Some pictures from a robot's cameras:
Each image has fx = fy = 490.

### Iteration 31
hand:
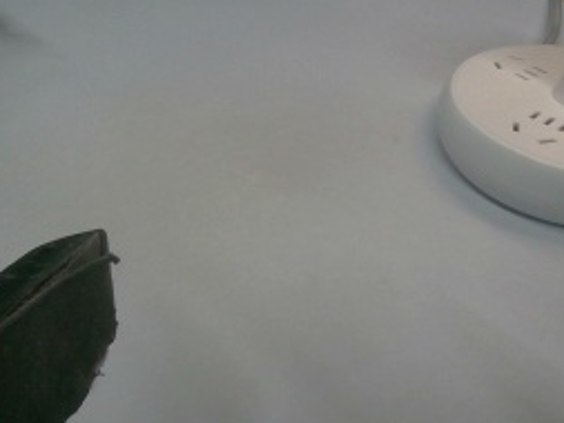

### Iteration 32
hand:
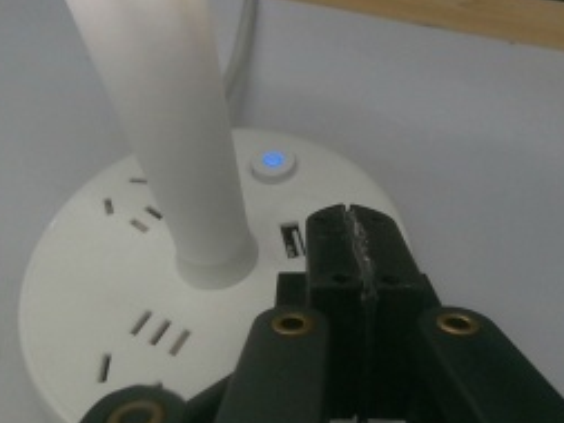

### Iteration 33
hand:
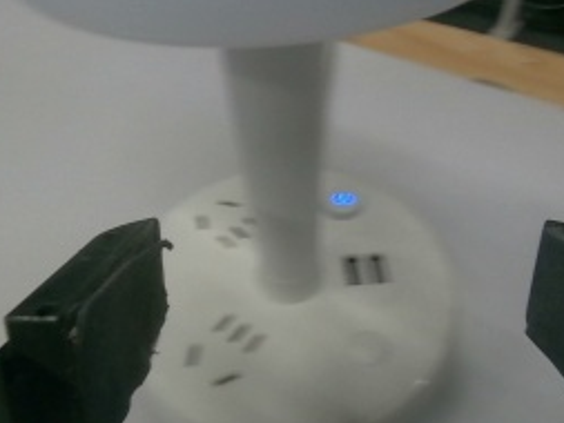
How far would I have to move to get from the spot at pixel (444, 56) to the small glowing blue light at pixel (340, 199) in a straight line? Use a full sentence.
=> Measured point to point, the spot at pixel (444, 56) and the small glowing blue light at pixel (340, 199) are 21.5 cm apart.
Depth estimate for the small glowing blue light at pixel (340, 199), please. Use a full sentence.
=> Along the camera's viewing axis, the small glowing blue light at pixel (340, 199) is 19.3 cm out.
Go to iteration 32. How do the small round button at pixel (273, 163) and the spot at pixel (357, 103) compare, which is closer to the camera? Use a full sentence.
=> Of the small round button at pixel (273, 163) and the spot at pixel (357, 103), the camera is closer to the small round button at pixel (273, 163).
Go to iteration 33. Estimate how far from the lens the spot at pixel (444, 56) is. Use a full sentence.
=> From the lens, the spot at pixel (444, 56) is about 35.2 cm away.
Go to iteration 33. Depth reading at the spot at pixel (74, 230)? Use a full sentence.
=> The photo places the spot at pixel (74, 230) at a depth of 22.8 cm.
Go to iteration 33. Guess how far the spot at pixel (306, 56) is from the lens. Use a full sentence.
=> The estimated depth of the spot at pixel (306, 56) from the camera is 9.8 cm.
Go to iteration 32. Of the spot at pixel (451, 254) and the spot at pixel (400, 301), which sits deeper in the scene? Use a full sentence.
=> Comparing the spot at pixel (451, 254) with the spot at pixel (400, 301), the object at greater depth is the spot at pixel (451, 254).
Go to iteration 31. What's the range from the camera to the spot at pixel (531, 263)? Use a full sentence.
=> The spot at pixel (531, 263) is at a depth of 18.1 cm.
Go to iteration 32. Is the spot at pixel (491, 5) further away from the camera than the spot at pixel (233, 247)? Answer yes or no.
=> yes
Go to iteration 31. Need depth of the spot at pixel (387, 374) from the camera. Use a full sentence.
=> The spot at pixel (387, 374) sits 15.0 cm from the camera.
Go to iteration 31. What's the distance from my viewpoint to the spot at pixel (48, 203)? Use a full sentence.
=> The spot at pixel (48, 203) is at a depth of 21.5 cm.
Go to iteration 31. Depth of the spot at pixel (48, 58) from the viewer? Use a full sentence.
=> Along the camera's viewing axis, the spot at pixel (48, 58) is 31.7 cm out.
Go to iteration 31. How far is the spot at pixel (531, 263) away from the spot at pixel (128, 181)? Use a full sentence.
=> Taking depth into account, the spot at pixel (531, 263) and the spot at pixel (128, 181) are 17.5 cm apart.
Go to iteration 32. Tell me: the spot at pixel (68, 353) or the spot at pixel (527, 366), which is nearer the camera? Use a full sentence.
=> When the spot at pixel (68, 353) and the spot at pixel (527, 366) are compared by distance to the camera, the closer is the spot at pixel (527, 366).
